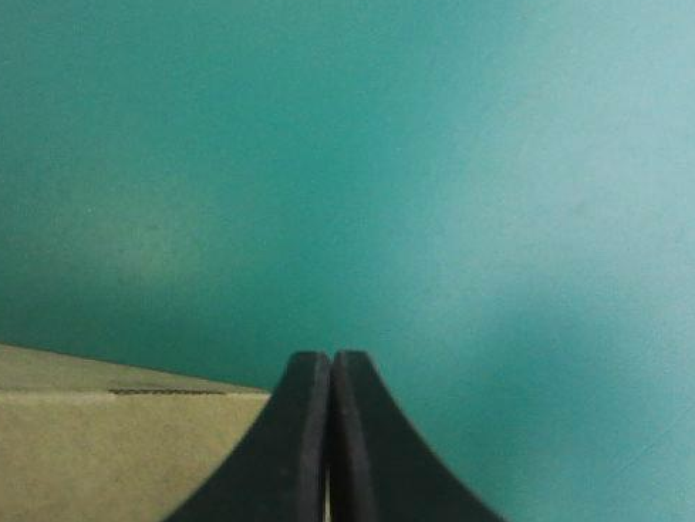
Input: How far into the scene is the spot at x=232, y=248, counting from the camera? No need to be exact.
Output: 285mm.
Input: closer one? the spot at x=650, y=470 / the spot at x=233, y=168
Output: The spot at x=650, y=470.
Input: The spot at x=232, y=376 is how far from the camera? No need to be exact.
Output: 283mm.
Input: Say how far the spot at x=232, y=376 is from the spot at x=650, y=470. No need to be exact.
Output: 152mm.
